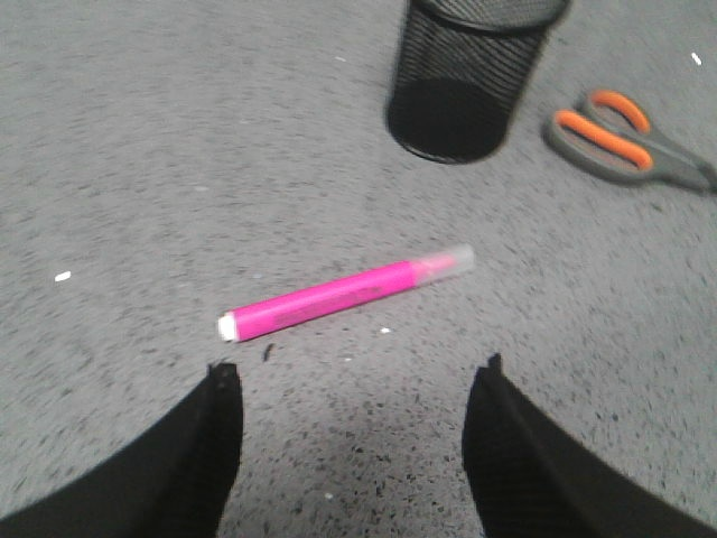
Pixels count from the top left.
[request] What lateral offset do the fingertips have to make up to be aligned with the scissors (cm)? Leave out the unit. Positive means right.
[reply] 16.0
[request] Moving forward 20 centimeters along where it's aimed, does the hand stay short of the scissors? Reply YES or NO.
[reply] YES
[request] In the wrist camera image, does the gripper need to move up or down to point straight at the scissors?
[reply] up
